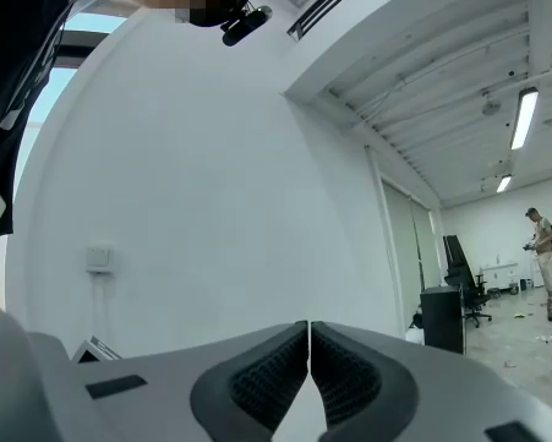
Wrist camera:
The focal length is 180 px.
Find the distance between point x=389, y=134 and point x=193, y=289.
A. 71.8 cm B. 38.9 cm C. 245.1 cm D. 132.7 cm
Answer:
C.
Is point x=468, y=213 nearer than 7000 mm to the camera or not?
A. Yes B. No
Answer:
A.
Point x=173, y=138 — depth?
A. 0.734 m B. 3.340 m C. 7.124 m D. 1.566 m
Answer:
A.
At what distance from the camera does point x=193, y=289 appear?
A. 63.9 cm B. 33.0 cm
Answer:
A.
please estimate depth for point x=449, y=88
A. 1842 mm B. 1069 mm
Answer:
B.
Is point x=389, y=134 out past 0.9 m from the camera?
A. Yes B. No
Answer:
A.
